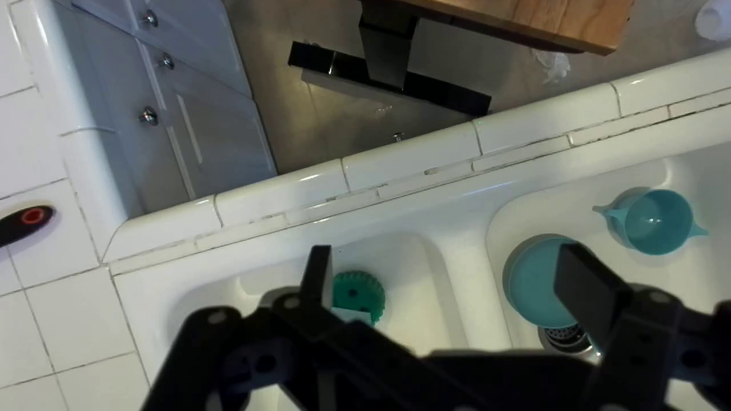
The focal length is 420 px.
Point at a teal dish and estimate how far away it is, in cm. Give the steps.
Pixel: (538, 285)
Endpoints: (538, 234), (539, 326)
Size in the image = √((539 − 538)² + (326 − 234)²) = 92 px
Physical size ≈ 14.8 cm
Depth = focal length × physical size ÷ size in the image = 420 × 14.8 ÷ 92 = 67.6 cm
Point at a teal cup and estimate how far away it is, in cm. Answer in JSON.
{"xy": [659, 223], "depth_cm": 64.7}
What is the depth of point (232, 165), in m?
0.961
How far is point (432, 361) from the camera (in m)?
0.094
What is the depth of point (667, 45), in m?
1.289
